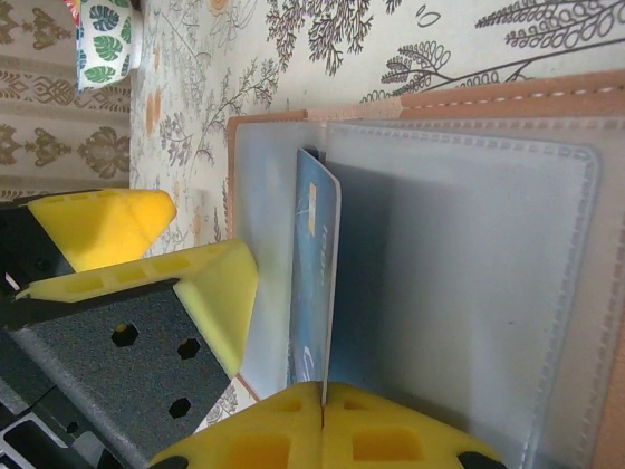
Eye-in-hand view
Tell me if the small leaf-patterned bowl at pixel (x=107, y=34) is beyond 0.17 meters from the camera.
Yes.

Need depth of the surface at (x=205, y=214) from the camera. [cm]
23.4 centimeters.

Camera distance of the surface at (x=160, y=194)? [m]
0.222 meters.

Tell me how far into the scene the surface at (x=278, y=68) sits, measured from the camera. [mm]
151 millimeters.

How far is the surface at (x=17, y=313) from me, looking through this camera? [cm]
10.0 centimeters.

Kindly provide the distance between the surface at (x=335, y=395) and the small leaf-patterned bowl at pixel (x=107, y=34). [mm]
416 millimeters.

